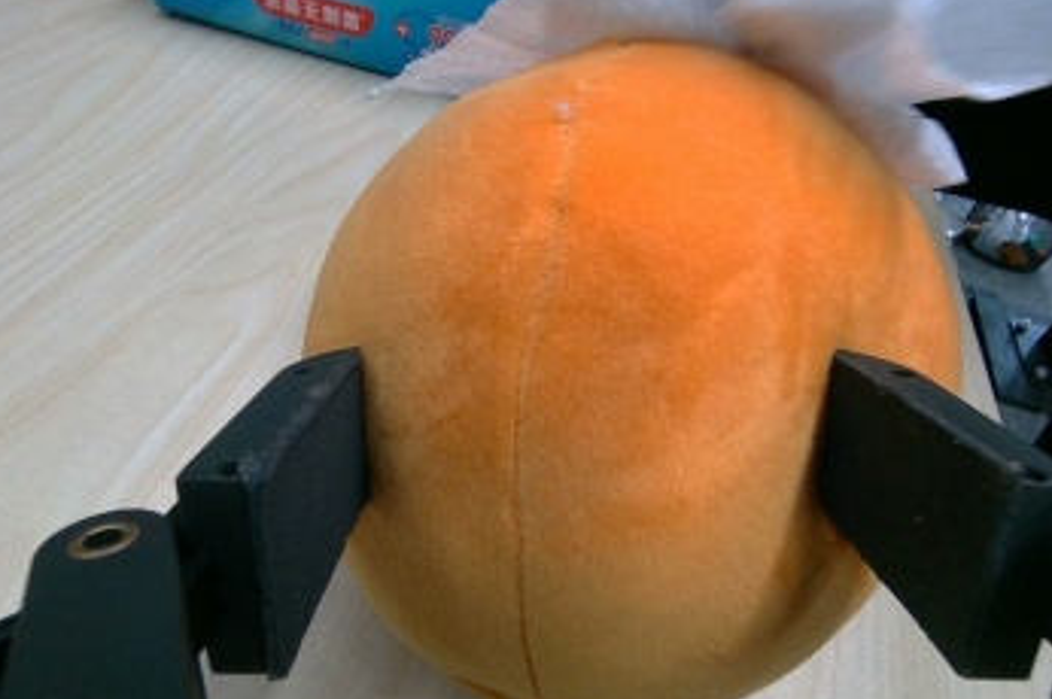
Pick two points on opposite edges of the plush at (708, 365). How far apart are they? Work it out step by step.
Physical span ≈ 9.3 cm
Endpoints: (369, 434), (956, 315)
Apparent span = √((956 − 369)² + (434 − 315)²) = 599 px
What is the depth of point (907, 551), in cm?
7.5
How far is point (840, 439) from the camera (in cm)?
8.6
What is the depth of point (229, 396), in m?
0.175
